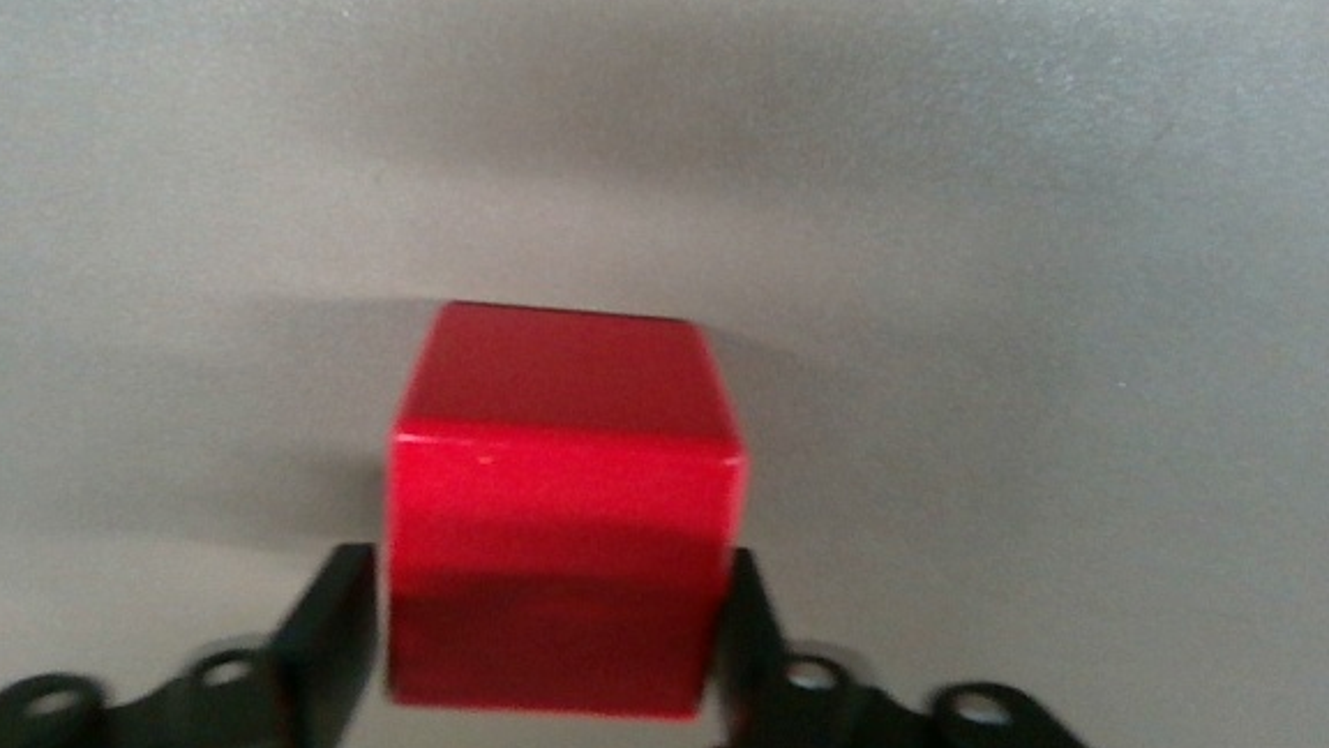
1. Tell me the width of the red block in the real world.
49 mm
